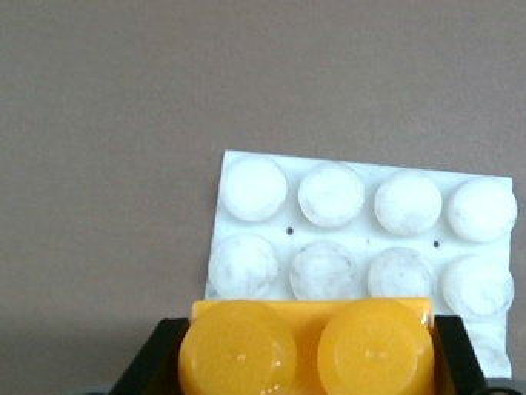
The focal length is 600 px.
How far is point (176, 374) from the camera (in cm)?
14.6
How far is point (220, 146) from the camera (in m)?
0.261
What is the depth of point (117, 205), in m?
0.253
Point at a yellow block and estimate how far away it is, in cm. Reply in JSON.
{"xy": [268, 365], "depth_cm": 13.6}
